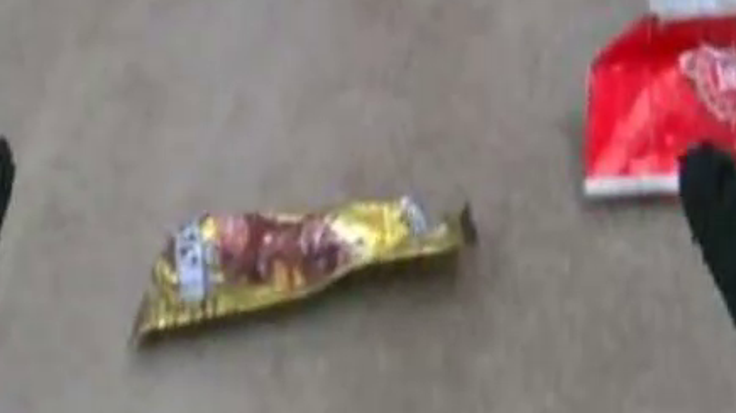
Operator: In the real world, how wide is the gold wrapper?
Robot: Around 2.0 in across.
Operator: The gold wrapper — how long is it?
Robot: It's about 7.8 in long.
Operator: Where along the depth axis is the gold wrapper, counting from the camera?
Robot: Roughly 19.4 in.
